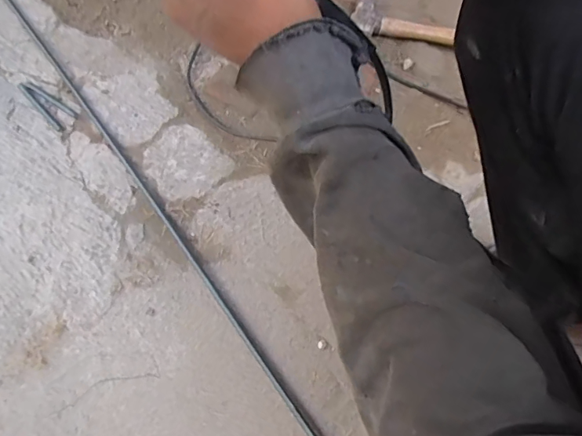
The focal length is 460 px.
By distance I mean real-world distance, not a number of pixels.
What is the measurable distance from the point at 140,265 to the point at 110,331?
91mm

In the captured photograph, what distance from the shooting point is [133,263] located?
61.6cm

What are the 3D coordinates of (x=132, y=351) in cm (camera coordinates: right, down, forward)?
(-19.8, 16.7, 57.5)

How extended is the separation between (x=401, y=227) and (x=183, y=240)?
0.439 m

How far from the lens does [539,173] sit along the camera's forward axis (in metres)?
0.309

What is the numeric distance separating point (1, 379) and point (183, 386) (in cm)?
22.6

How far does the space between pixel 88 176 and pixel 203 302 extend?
0.836ft

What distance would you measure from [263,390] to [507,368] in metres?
0.380

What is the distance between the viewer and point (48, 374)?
1.850ft

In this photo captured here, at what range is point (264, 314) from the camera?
1.926 feet

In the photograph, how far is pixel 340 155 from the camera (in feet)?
0.780

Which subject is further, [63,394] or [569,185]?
[63,394]

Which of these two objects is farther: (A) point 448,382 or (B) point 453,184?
(B) point 453,184

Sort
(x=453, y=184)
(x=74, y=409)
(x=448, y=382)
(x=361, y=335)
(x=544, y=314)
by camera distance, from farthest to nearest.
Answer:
(x=453, y=184), (x=74, y=409), (x=544, y=314), (x=361, y=335), (x=448, y=382)

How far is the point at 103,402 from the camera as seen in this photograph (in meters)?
0.553

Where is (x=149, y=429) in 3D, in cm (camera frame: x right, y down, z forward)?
(-16.6, 24.8, 53.9)

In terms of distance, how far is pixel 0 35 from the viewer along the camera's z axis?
74.5 cm

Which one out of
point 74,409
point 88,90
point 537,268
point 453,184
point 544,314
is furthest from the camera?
point 88,90

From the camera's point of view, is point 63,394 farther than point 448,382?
Yes

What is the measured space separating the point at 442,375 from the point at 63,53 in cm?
75.8

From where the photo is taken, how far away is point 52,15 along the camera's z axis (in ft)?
2.502

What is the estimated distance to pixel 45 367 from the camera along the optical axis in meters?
0.567

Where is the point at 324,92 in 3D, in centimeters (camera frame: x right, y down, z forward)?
(1.7, -6.5, 23.8)
